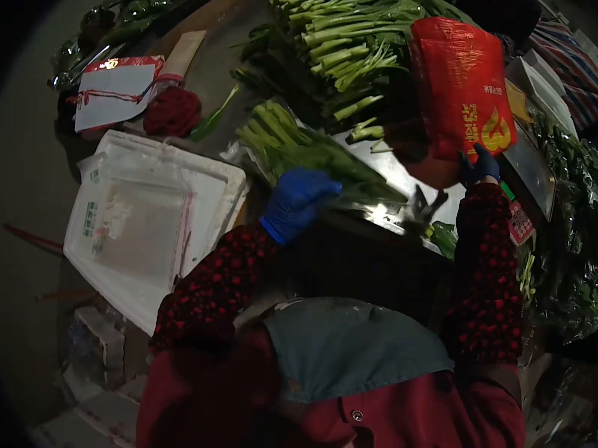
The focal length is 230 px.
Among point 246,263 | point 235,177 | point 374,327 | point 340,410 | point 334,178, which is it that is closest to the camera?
point 340,410

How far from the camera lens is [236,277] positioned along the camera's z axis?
309 millimetres

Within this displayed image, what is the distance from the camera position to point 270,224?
0.336 meters

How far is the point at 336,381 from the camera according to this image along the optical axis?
0.555ft

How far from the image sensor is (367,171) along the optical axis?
1.308ft

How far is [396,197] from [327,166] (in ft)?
0.438

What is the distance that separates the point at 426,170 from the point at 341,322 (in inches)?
20.32

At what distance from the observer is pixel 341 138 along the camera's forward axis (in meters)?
0.540

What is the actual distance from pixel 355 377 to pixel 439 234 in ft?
1.410

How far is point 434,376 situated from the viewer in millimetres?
153

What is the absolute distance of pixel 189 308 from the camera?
0.892ft

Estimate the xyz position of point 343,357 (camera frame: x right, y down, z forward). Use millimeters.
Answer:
(42, 133, 198)

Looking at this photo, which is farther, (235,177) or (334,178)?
(235,177)

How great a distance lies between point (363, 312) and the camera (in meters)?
0.297

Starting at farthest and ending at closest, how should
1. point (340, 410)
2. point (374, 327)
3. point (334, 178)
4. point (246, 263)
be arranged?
point (334, 178) → point (246, 263) → point (374, 327) → point (340, 410)

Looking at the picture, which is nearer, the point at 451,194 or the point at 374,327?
the point at 374,327

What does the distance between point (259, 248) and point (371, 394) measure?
0.239m

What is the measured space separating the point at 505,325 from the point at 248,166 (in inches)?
22.98

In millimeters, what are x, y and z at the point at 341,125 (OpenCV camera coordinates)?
(103, -254, 542)

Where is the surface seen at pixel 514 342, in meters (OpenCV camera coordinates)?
(0.245, 0.134, 0.148)

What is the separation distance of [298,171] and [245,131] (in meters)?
0.225

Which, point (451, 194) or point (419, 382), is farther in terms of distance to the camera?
point (451, 194)

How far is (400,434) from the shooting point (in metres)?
0.110
